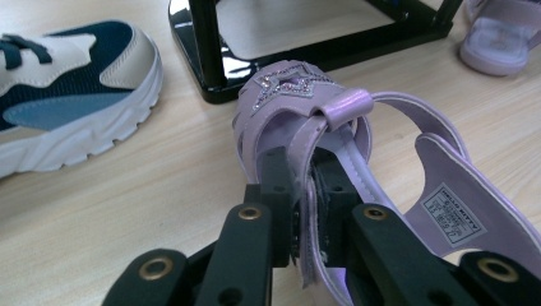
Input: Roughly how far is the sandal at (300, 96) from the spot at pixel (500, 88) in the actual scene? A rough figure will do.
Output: Approx. 24 centimetres.
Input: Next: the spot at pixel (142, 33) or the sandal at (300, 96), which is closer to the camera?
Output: The sandal at (300, 96).
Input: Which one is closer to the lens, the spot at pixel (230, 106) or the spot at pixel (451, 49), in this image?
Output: The spot at pixel (230, 106).
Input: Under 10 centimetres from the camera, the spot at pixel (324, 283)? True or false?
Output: True.
